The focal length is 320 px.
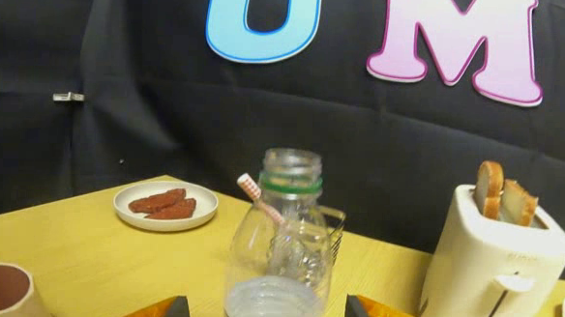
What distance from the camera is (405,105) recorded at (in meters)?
0.53

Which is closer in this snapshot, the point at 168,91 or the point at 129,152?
the point at 168,91

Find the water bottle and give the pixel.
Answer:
(276, 253)

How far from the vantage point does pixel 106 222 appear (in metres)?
0.51

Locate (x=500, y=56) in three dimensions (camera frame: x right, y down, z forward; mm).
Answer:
(390, -218, 442)

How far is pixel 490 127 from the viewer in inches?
18.51

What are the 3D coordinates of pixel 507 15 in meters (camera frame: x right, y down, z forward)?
(0.419, -0.315, 0.419)

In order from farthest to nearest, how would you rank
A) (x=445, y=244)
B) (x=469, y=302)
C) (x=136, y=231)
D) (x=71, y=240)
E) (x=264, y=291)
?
(x=136, y=231), (x=71, y=240), (x=445, y=244), (x=469, y=302), (x=264, y=291)

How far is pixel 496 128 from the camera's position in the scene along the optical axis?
46.6cm

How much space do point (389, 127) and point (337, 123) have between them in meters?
0.10

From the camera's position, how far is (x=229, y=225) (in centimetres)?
56.2

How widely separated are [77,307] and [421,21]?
2.391 ft

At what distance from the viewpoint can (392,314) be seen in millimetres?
115

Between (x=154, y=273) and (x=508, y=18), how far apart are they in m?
0.77

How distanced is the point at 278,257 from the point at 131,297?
28.7 centimetres

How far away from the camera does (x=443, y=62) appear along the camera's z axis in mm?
491

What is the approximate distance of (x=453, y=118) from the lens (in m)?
0.50

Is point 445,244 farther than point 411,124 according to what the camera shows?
No
